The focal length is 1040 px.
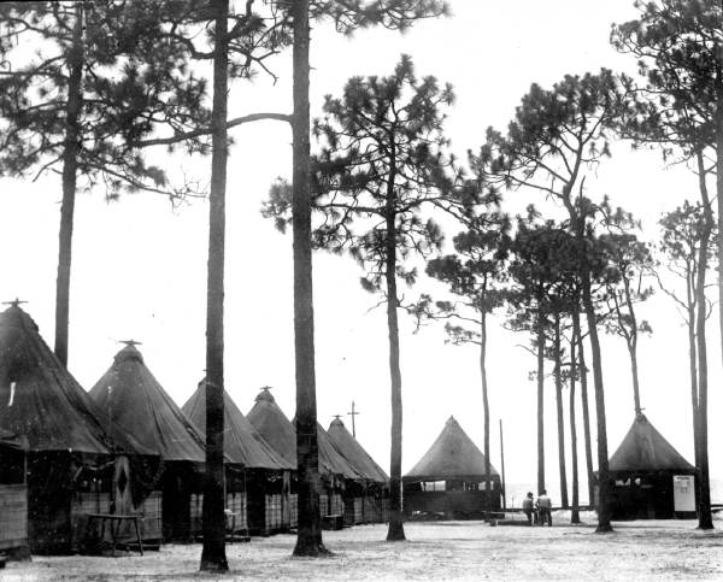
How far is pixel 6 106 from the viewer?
1852cm

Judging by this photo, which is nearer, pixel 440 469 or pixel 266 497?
pixel 266 497

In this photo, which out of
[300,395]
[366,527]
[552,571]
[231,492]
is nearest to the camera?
[552,571]

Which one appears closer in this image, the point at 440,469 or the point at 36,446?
the point at 36,446

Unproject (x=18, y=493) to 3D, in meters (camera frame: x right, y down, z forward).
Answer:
(-5.71, 3.37, 17.41)

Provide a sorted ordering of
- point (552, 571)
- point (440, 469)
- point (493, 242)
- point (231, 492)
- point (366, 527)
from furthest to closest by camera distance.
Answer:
point (440, 469) → point (366, 527) → point (493, 242) → point (231, 492) → point (552, 571)

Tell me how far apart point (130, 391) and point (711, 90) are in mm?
15570

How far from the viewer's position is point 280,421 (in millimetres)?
38344

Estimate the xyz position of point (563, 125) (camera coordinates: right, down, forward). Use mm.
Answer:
(5862, -4794, 30328)

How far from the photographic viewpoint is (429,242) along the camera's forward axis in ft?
90.3

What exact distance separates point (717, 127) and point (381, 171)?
8.31 m

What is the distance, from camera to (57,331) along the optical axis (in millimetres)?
22828

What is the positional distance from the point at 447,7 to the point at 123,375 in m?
12.4

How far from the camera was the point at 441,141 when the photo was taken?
26719mm

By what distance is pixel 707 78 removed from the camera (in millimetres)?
24531

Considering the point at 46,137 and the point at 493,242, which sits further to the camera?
the point at 493,242

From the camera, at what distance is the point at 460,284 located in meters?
42.3

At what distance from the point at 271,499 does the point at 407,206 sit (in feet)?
34.7

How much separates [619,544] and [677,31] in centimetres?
1180

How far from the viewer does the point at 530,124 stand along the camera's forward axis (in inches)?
1197

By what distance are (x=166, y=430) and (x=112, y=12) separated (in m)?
12.2

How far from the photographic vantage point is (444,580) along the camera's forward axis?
1364 cm

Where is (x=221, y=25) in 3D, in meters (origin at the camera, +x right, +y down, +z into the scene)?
(-2.30, -4.35, 17.14)
